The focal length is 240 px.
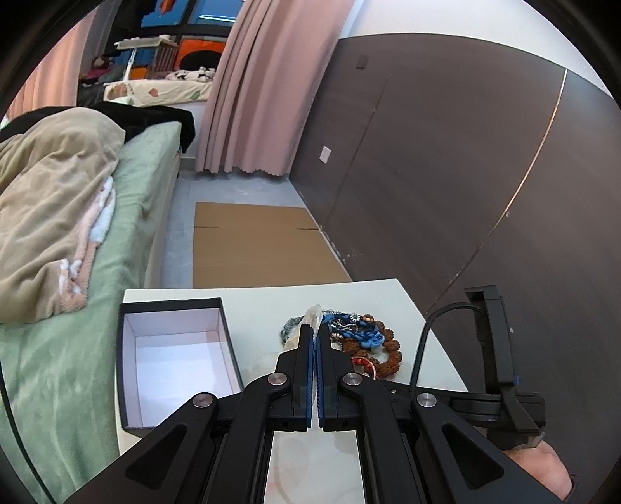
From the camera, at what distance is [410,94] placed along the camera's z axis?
697 mm

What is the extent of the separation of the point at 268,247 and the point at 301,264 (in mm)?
175

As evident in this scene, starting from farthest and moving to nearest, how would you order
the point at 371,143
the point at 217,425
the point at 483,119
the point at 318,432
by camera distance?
the point at 371,143, the point at 483,119, the point at 318,432, the point at 217,425

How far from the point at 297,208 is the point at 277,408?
1.442 m

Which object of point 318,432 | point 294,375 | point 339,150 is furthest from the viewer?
point 339,150

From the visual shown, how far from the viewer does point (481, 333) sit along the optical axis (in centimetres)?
14.5

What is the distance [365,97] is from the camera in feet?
3.038

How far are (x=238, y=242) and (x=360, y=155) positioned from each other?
69.5 centimetres

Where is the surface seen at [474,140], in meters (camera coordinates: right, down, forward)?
(0.492, -0.392, 0.524)

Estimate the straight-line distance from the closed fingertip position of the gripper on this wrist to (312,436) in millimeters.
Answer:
145

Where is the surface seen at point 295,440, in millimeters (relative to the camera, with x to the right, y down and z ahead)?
(-17, 164, 187)

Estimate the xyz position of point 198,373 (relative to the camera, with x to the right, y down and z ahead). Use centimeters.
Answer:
(-11.4, 10.4, 20.4)

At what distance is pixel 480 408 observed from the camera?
10.6 cm

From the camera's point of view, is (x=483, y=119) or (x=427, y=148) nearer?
(x=483, y=119)

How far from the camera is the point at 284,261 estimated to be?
1.057 metres

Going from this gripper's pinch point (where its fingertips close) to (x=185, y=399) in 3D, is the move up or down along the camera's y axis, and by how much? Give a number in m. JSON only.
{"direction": "down", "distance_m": 0.088}

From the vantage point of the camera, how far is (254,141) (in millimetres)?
1366

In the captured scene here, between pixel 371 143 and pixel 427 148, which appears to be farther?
pixel 371 143

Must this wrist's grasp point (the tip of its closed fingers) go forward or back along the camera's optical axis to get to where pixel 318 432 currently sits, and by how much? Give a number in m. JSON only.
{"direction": "forward", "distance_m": 0.069}

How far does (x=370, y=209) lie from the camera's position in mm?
977

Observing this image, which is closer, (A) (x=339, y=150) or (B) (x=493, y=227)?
(B) (x=493, y=227)

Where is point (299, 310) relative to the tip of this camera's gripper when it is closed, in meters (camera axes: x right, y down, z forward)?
(-0.016, 0.019, 0.181)

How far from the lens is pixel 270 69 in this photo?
103.6 cm

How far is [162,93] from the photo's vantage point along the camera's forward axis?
0.949 m

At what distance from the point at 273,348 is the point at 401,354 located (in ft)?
0.541

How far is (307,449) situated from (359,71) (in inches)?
57.62

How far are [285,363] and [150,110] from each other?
4.074 feet
